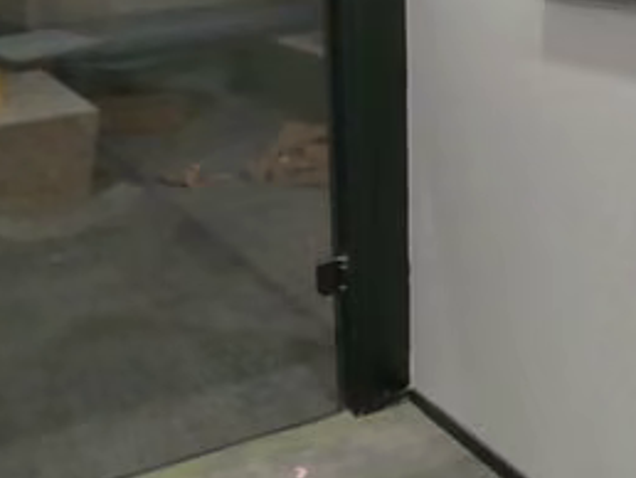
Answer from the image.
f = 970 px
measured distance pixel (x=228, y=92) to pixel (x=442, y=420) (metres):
0.85
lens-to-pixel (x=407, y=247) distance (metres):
2.09
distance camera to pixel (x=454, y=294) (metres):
1.97
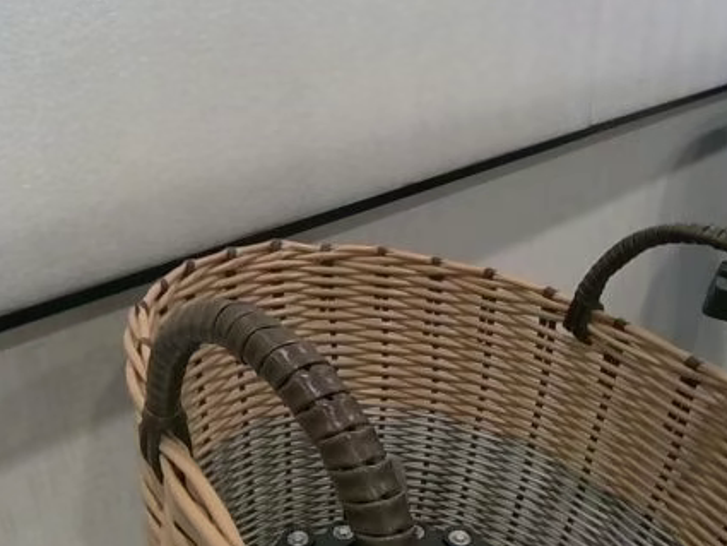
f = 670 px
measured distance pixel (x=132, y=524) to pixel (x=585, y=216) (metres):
0.70
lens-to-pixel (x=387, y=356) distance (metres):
0.48
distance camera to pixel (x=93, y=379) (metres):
0.51
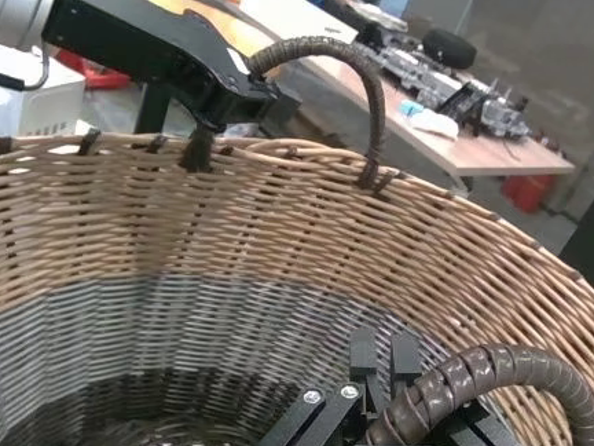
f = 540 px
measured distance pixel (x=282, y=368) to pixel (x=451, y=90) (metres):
1.27
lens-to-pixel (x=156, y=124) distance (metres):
1.48
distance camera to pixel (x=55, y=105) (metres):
1.92
